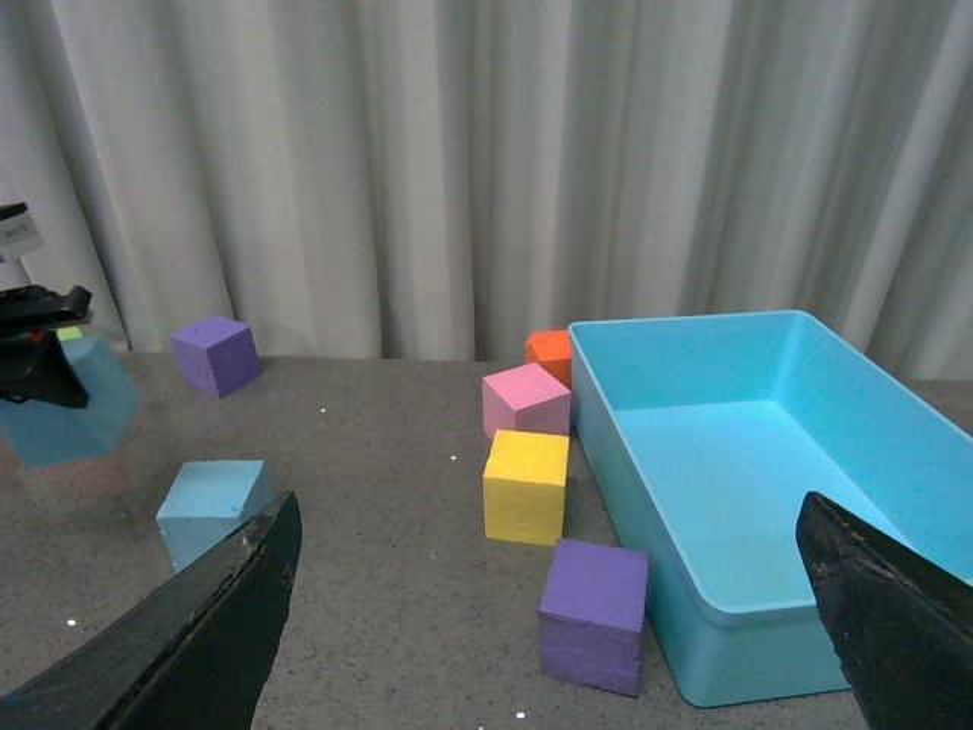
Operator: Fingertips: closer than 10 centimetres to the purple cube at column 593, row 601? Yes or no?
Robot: No.
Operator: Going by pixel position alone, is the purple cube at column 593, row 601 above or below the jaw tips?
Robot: Below.
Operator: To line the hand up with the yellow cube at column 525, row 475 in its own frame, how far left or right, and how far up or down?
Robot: Right 1.8 centimetres, down 21.3 centimetres.
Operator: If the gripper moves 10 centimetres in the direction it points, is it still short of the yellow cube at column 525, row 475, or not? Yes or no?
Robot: Yes.
